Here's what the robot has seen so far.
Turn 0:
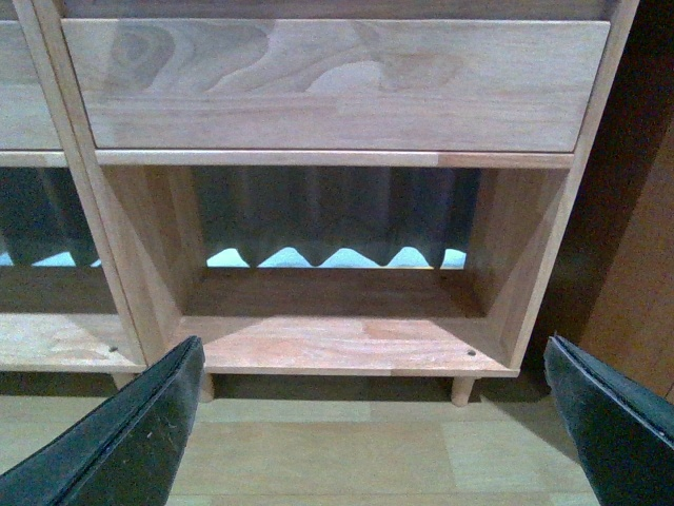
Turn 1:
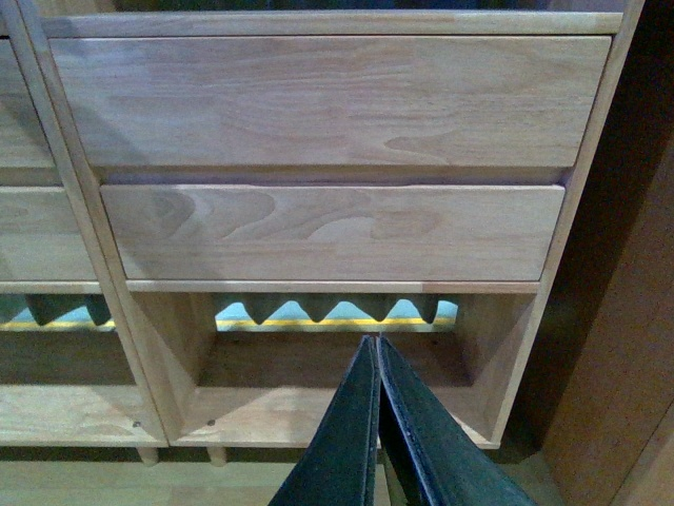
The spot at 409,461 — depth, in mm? 72
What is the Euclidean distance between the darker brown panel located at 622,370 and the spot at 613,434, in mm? 105
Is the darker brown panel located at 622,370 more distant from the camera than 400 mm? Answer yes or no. yes
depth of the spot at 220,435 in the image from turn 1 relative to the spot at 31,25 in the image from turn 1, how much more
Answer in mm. 359
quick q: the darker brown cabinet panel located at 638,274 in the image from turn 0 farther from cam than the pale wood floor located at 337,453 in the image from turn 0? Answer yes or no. no
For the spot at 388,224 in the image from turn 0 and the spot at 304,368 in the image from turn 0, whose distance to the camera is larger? spot at 388,224 in the image from turn 0
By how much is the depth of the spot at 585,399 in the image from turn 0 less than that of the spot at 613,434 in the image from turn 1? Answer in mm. 529
